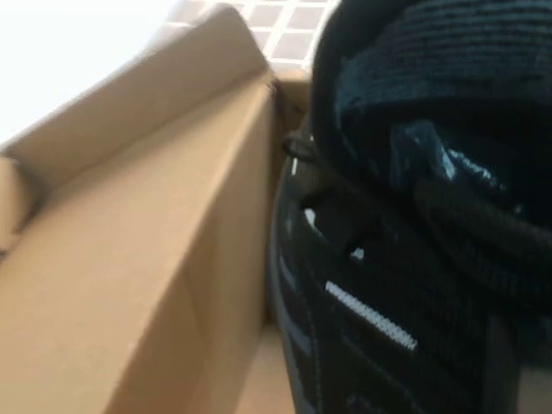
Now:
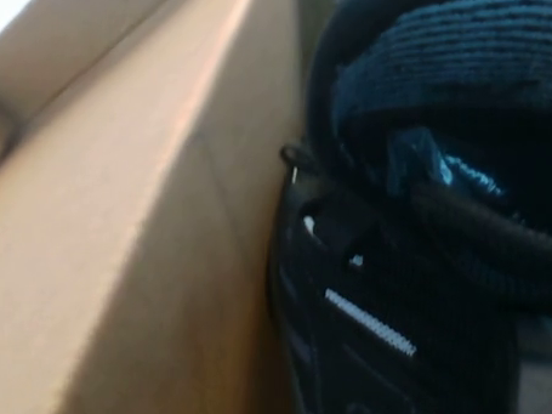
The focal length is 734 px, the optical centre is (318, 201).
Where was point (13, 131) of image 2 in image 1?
[40, 196]
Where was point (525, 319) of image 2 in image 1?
on the gripper
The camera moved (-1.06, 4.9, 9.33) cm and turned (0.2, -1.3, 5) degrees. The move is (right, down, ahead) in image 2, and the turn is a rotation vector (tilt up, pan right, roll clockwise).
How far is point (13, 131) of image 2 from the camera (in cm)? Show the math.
Match in image 1: (40, 196)
Lens distortion: small
With the camera's turn undone = (40, 196) rotated by (-0.2, 1.3, -5) degrees = (60, 222)
Disparity in y = 222 - 131 = 91 px
Pixels from centre = 222 - 201 = 21 px
Depth = (focal length * move down - pixels from centre * move ahead) / disparity = (734 * 4.9 - 21 * 9.33) / 91 = (3596.6 - 195.93) / 91 = 3400.67 / 91 = 37.4 cm
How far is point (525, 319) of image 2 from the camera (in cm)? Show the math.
Match in image 1: it moves with the camera, so can't triangulate
Depth by eye: about 10.2 cm
